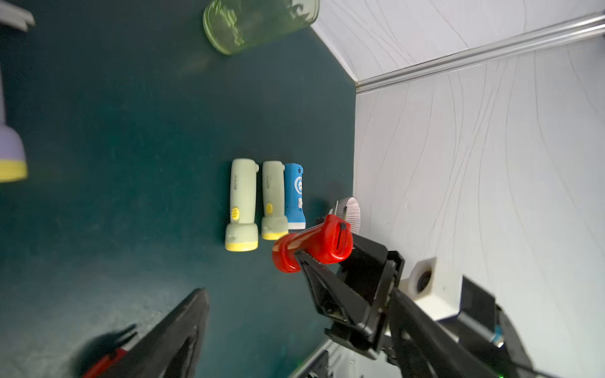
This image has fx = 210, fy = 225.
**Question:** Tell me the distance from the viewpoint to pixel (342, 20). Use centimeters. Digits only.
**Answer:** 50.5

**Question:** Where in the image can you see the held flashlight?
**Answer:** (314, 243)

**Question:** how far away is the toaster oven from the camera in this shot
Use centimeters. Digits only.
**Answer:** Not in frame

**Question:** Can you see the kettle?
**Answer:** No

